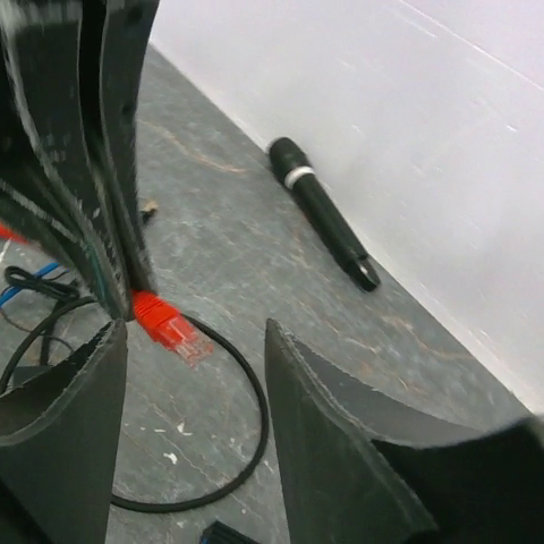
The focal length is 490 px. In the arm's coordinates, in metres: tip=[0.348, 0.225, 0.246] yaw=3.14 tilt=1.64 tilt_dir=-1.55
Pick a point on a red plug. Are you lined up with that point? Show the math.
Red plug: at (161, 320)
Where the gripper would land if it went straight down: (95, 542)
Offset right in the image ≈ -0.005 m (as if seen from straight overhead; perspective puts the point's pixel right of the landing spot)
Offset up in the image ≈ 0.026 m
Image right, in the arm's axes = (cos(yaw), sin(yaw)) = (cos(3.14), sin(3.14)) = (-1.000, 0.002)
Image up, in the arm's axes = (-sin(yaw), cos(yaw)) = (-0.002, -1.000)
Move = offset right × image right + offset up × image up = -0.005 × (-1.000, 0.002) + 0.026 × (-0.002, -1.000) = (0.005, -0.026) m
New position = tip + move = (0.348, 0.225) + (0.005, -0.026) = (0.353, 0.199) m
Length of the move = √(0.005² + (-0.026)²) = 0.026 m
Lined up (within 0.02 m)? 0.026 ≥ 0.02, so no
